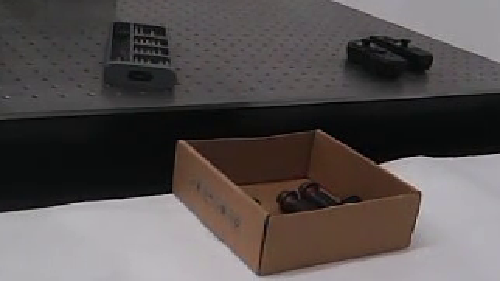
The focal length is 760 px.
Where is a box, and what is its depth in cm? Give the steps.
Location: (381, 219)
Edge pixels: (192, 210), (418, 192)
Apparent size = √((418 - 192)² + (210 - 192)²) = 227 px
Actual size ≈ 18.5 cm
Depth = focal length × actual size / apparent size = 760 × 18.5 / 227 = 61.9 cm
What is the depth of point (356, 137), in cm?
84.2
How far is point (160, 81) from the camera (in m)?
0.746
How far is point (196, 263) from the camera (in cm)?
55.9
